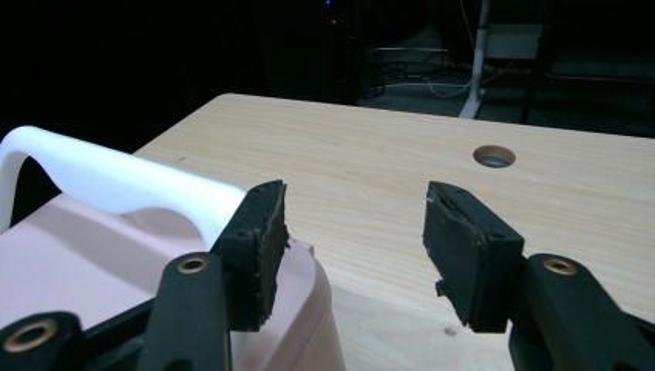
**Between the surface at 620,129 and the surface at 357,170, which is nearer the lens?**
the surface at 357,170

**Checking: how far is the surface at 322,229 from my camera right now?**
38 cm

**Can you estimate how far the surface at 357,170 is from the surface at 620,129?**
148 cm

